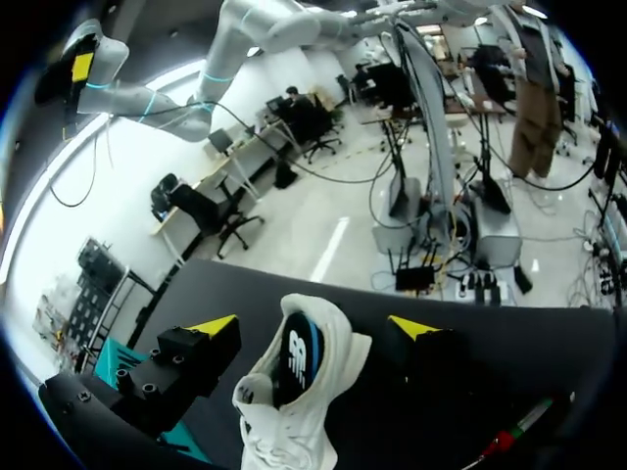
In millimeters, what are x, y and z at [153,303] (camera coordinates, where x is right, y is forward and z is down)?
(-2242, 2140, 873)

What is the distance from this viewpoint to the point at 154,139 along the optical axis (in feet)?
6.634

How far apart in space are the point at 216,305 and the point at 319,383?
362 mm

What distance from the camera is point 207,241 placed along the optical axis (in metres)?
2.710

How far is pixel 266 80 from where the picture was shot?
3.437m

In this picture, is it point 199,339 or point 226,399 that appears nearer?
point 199,339

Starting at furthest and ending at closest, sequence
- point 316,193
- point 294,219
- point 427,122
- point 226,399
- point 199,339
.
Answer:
point 316,193 → point 294,219 → point 427,122 → point 226,399 → point 199,339

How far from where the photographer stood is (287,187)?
2.681 metres

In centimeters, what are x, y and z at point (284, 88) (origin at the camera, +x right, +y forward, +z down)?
(-66.1, 366.1, -337.1)

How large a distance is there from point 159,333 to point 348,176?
7.049 feet

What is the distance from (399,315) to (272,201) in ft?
8.174

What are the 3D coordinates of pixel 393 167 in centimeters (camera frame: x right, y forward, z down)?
(80.2, 190.7, -73.7)

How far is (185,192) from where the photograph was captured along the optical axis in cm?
157.7

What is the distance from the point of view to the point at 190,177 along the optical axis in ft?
8.478

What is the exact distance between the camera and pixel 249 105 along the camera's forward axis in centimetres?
324.8

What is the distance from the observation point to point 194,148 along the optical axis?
2570 mm

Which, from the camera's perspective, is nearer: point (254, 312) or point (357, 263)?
point (254, 312)

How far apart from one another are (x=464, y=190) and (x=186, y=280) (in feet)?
4.324

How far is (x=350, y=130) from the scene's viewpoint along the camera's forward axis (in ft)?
11.069

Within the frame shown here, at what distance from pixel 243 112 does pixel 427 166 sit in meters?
3.314

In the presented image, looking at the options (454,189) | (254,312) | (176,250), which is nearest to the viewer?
(254,312)

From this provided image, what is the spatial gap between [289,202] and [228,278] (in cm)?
194.7

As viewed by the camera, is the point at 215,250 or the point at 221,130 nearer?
the point at 215,250
